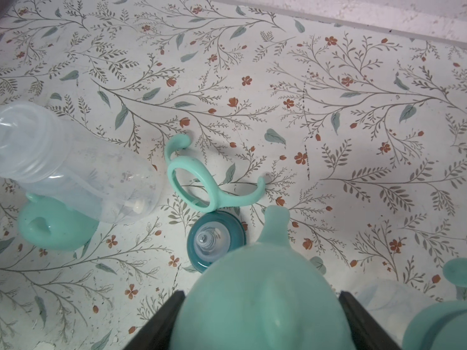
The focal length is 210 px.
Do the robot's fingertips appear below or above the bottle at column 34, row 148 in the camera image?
Below
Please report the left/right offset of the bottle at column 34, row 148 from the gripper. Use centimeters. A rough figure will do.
16 cm left
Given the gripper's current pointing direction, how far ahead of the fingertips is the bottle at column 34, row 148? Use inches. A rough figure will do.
Around 3 in
